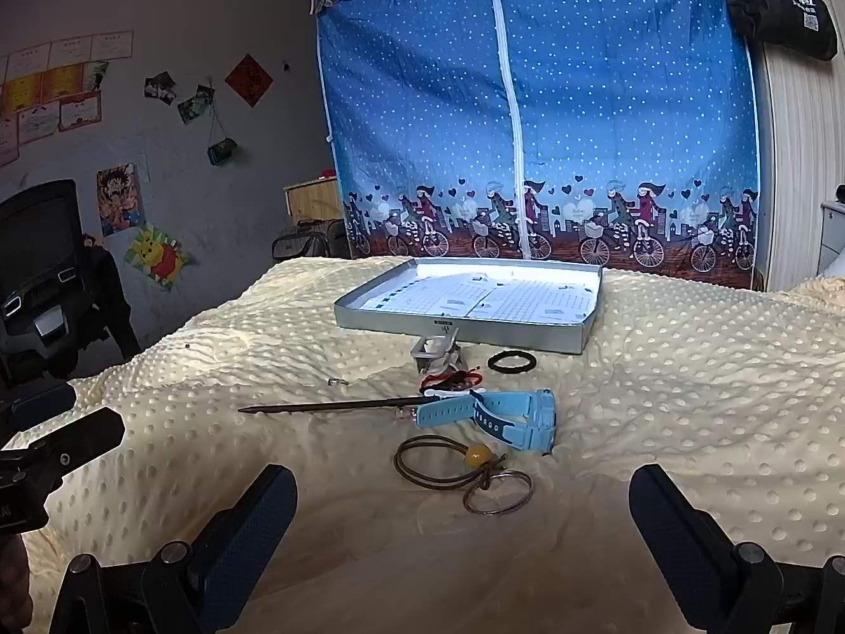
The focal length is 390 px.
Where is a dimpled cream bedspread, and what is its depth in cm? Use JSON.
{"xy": [410, 623], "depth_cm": 15.6}
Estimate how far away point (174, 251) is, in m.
1.80
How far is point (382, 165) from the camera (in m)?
1.31
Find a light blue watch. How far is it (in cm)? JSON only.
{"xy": [490, 410], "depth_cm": 32.0}
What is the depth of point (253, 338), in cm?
48.8
